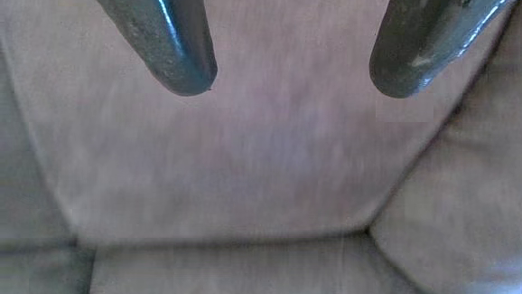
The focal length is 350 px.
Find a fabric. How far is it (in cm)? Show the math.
Pixel: (330, 281)
Edges: (93, 280), (404, 280)
Apparent size = 404 - 93 = 311 px
Actual size ≈ 48.5 cm
Distance from the camera = focal length · actual size / apparent size = 350 · 48.5 / 311 = 54.6 cm
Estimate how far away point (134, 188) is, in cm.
43.3
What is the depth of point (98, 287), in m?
0.525
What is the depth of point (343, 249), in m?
0.586
